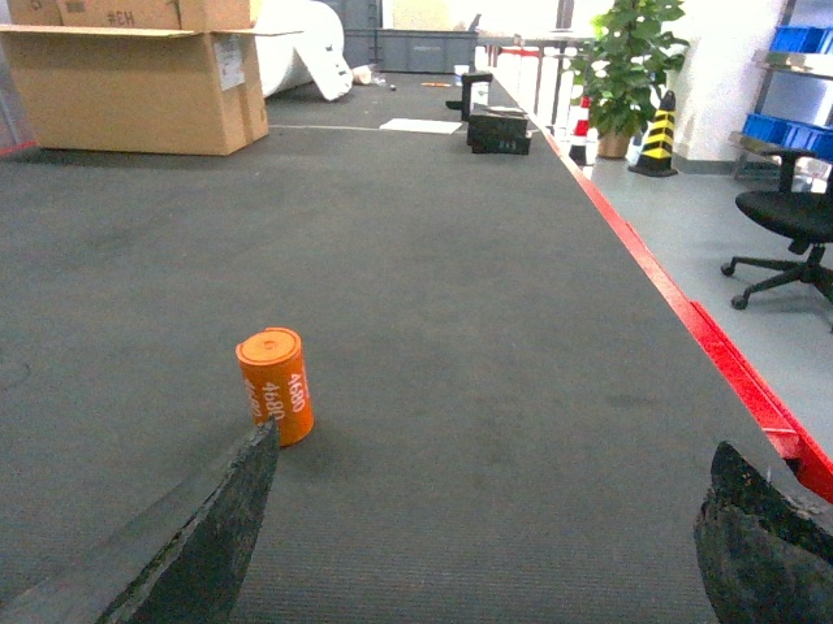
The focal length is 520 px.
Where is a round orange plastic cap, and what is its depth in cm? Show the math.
Pixel: (276, 345)
Opposite edges: (241, 361), (298, 335)
Apparent span = sqrt((298 - 241)**2 + (361 - 335)**2) = 63 px
True span ~ 4.4 cm
Depth = focal length * true span / apparent span = 520 * 4.4 / 63 = 36.3 cm
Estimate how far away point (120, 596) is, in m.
0.060
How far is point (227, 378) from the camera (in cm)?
46.8
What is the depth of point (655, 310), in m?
0.599
